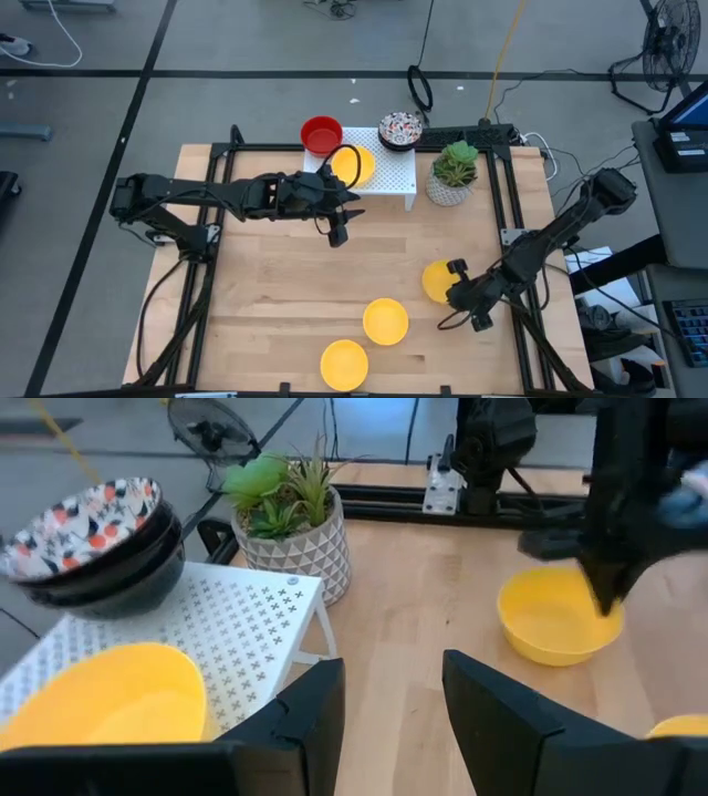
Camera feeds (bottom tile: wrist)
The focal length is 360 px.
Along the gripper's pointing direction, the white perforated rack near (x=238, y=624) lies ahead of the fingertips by 17.4 cm.
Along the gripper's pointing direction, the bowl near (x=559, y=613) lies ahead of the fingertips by 29.8 cm.
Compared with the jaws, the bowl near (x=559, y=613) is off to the right.
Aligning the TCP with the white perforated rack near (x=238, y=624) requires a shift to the left.
